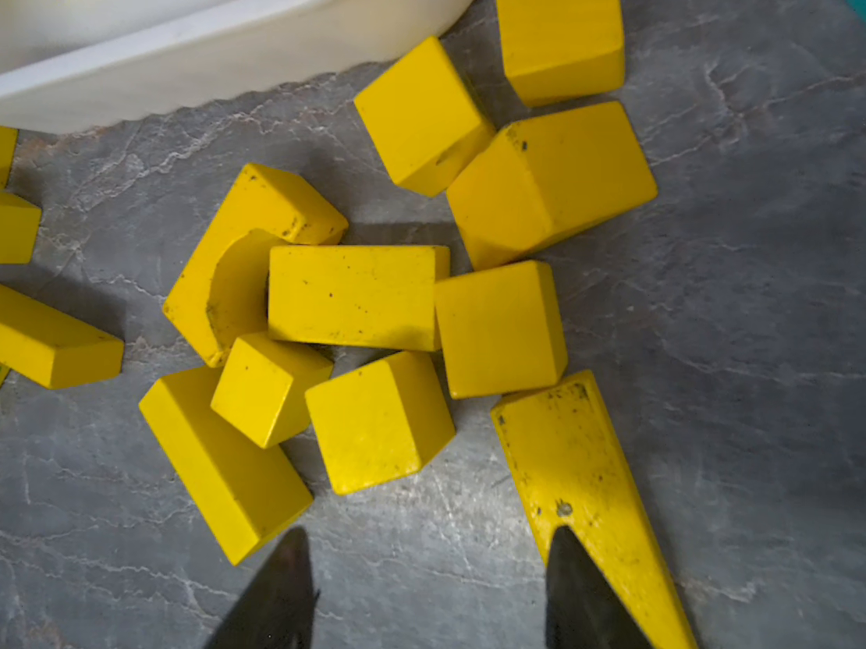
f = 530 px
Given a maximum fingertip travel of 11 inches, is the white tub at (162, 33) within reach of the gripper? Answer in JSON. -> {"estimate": true}
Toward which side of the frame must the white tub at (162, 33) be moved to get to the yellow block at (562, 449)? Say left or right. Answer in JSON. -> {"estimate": "right"}
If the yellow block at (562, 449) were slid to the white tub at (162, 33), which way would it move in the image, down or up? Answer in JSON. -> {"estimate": "up"}
